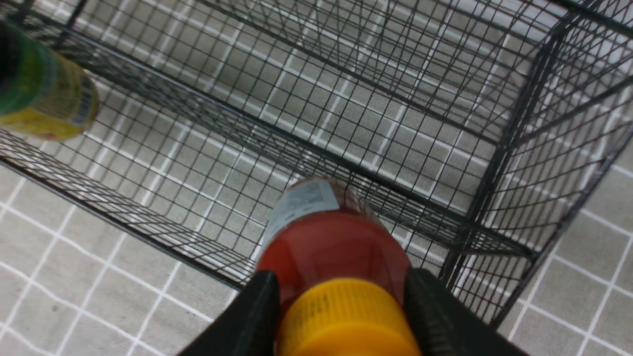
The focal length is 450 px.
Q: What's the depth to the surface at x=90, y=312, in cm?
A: 35.2 cm.
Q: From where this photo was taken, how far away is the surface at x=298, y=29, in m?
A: 0.365 m.
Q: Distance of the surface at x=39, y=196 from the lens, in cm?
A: 36.4 cm.
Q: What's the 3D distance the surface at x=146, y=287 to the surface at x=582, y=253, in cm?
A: 33.3 cm.
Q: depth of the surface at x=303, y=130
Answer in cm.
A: 35.7 cm.
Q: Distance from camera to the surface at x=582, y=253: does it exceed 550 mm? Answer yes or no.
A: No.
